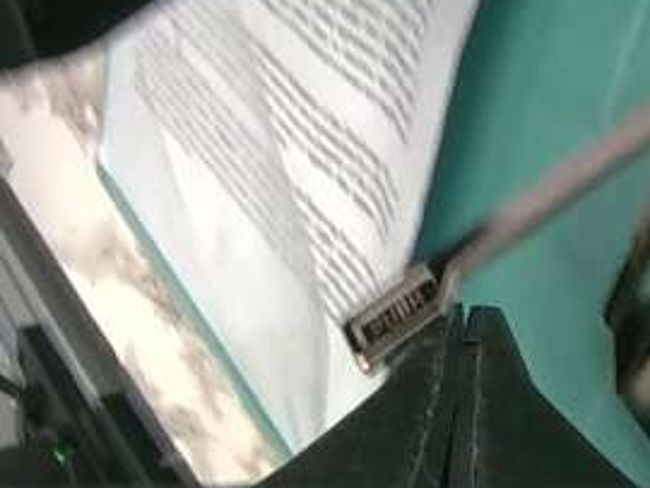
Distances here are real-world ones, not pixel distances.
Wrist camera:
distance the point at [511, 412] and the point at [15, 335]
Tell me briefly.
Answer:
They're about 19.3 in apart.
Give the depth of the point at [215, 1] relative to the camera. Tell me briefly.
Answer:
Its depth is about 11.0 in.
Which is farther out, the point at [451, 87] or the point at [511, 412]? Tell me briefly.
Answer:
The point at [451, 87] is the farther one.
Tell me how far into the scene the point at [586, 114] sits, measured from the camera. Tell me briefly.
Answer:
The point at [586, 114] sits about 6.2 in away.
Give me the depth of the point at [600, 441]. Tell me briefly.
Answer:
The depth is 6.5 in.
